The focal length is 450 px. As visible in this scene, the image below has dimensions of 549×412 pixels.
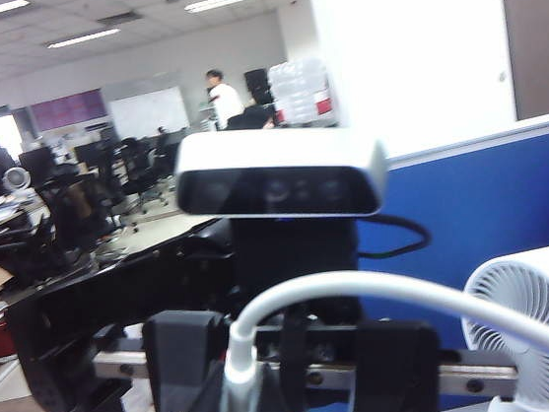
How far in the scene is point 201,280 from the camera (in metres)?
0.297

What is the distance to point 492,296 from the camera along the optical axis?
0.594m

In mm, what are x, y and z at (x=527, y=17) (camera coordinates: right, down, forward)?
(1083, -807, 1884)

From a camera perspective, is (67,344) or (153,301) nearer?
(153,301)

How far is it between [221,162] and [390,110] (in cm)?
201.7

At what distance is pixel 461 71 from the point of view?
2.012 m

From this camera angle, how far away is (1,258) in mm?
3265

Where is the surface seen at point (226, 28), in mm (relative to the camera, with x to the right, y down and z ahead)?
(-604, -2231, 5605)

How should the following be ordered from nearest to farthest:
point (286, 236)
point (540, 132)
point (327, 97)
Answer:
1. point (286, 236)
2. point (540, 132)
3. point (327, 97)

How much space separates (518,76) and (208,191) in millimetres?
2214

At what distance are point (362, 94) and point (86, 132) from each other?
4.685 metres

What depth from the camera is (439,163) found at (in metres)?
0.658

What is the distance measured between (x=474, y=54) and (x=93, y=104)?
4.933 m

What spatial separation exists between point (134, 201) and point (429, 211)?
15.864 ft

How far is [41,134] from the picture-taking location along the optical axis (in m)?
5.735

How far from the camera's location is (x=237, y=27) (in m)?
5.605

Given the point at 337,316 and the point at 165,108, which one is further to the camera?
the point at 165,108

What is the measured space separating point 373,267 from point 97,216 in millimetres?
3735

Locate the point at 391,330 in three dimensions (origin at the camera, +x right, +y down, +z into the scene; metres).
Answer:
(0.042, 0.045, 0.161)

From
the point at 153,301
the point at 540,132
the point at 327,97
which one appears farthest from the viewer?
the point at 327,97

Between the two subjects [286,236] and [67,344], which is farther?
[67,344]

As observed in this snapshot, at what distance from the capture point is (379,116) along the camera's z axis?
204.8 centimetres

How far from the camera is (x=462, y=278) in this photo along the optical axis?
27.36 inches
